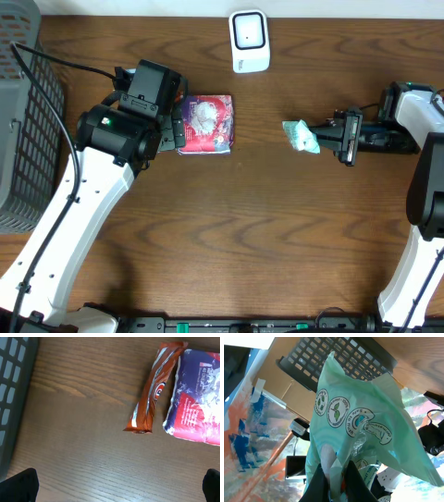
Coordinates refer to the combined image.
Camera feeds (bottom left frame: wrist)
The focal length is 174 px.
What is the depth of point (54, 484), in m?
0.321
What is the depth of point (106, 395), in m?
0.324
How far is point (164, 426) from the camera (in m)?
0.267
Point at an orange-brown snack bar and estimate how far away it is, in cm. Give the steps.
Location: (155, 387)
Opposite edges: (136, 433), (176, 342)
Apparent span = sqrt((176 - 136)**2 + (433 - 342)**2) = 99 px
Actual span ~ 17.3 cm
Depth = focal length * actual span / apparent span = 174 * 17.3 / 99 = 30.4 cm
